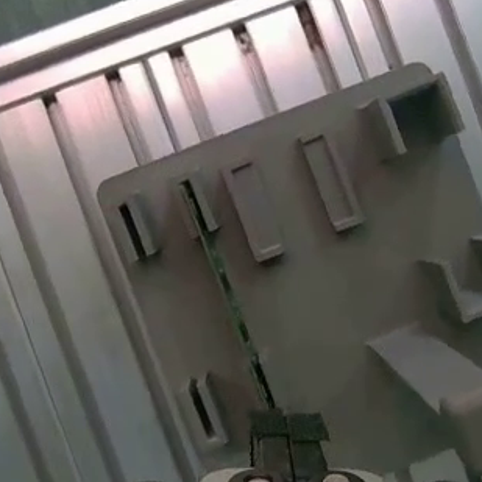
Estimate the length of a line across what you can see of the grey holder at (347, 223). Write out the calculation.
Actual size ≈ 21.6 cm
Edge pixels: (263, 120), (393, 470)
Size in pixels = √((393 − 263)² + (470 − 120)²) = 373 px
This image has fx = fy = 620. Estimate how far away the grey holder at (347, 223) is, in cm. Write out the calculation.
Distance from the camera = focal length × actual size / size in pixels = 620 × 21.6 / 373 = 35.9 cm
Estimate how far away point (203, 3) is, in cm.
36.9
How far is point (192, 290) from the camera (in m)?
0.356
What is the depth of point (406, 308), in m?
0.356
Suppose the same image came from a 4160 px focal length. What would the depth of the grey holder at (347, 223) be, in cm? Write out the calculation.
Distance from the camera = focal length × actual size / size in pixels = 4160 × 21.6 / 373 = 240.9 cm
